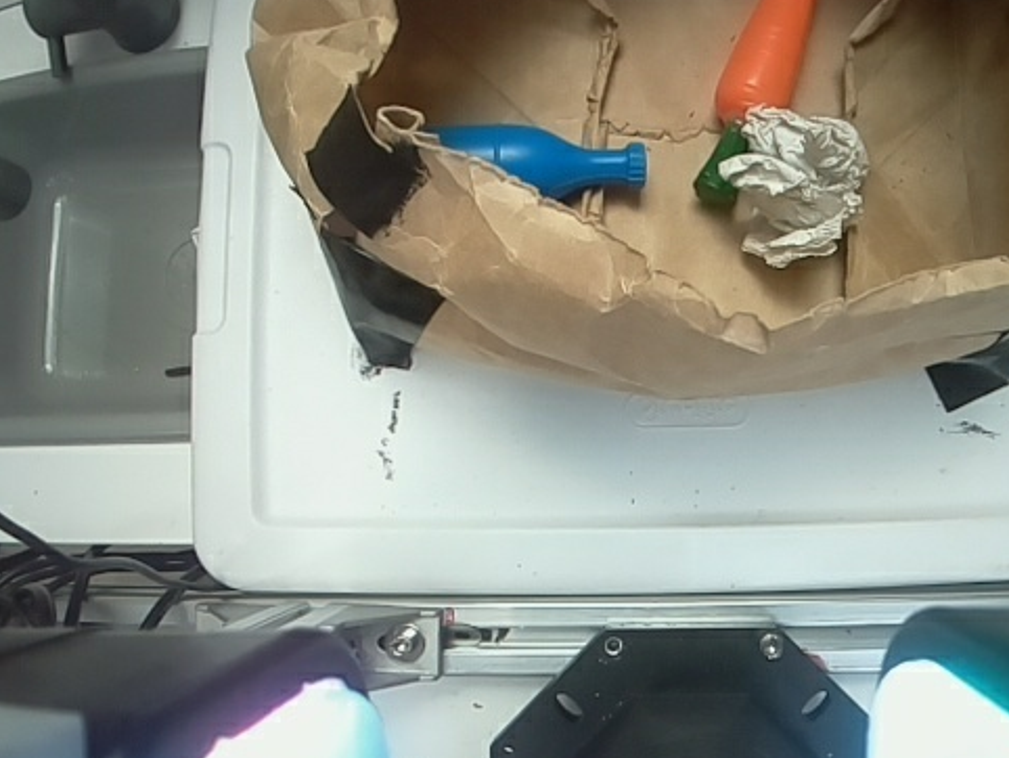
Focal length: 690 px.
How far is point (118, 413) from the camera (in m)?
0.302
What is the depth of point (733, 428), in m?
0.280
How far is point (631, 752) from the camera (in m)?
0.221
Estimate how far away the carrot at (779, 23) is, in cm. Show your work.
Real size ≈ 2.4 cm
Edge pixels: (753, 14), (809, 35)
Size in pixels = √((809 - 753)² + (35 - 14)²) = 60 px
Depth = focal length × real size / size in pixels = 690 × 2.4 / 60 = 27.6 cm
